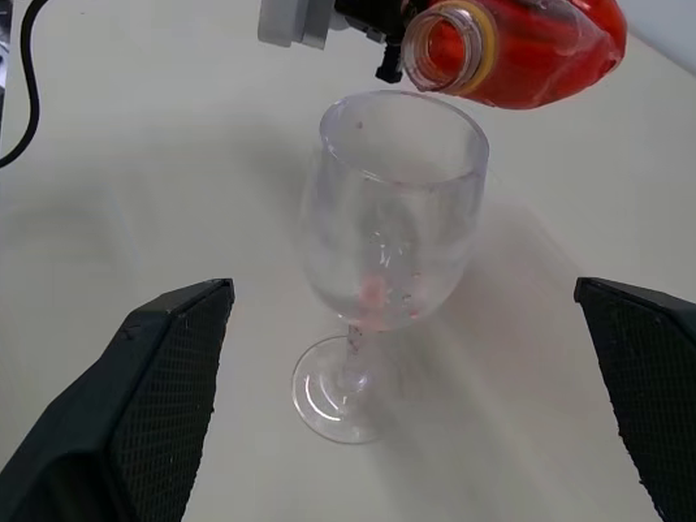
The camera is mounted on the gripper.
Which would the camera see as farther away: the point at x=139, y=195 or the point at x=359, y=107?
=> the point at x=139, y=195
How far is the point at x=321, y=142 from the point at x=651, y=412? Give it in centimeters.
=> ~12.6 cm
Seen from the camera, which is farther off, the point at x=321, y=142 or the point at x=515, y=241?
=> the point at x=515, y=241
